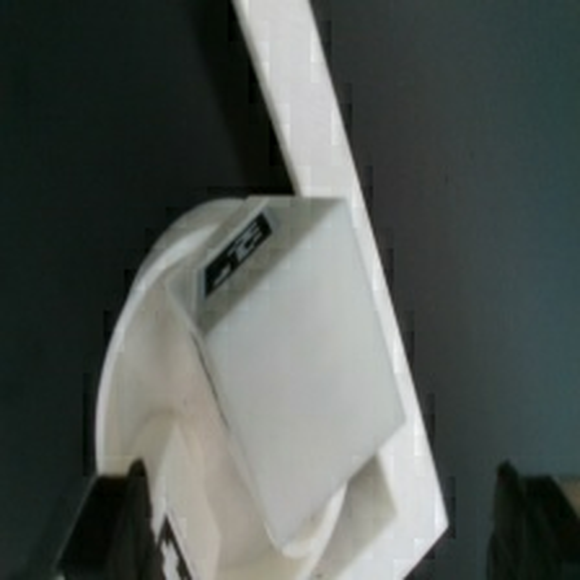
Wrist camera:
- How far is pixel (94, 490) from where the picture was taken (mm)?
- Pixel (94, 490) is at a depth of 74 mm.
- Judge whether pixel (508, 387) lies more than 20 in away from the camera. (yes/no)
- No
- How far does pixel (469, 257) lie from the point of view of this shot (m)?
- Along the camera's viewing axis, pixel (469, 257) is 0.202 m out.
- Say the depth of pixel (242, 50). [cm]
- In this image, the depth of pixel (242, 50) is roughly 16.8 cm.
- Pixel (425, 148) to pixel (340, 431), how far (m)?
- The estimated distance from pixel (340, 431) to pixel (425, 148) is 0.120 m.
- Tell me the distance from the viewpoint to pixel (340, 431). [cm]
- In this image, the depth of pixel (340, 431) is roughly 9.4 cm.
